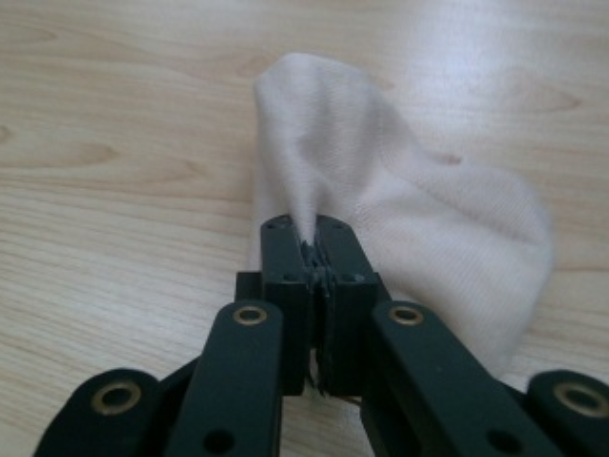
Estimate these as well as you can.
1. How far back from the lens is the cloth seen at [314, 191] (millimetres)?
approx. 110mm
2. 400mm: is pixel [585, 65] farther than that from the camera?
nope
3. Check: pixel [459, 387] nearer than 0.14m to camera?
yep
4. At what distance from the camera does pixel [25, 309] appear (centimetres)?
approx. 12cm
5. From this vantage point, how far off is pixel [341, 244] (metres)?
approx. 0.09m
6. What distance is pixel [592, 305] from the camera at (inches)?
approx. 5in
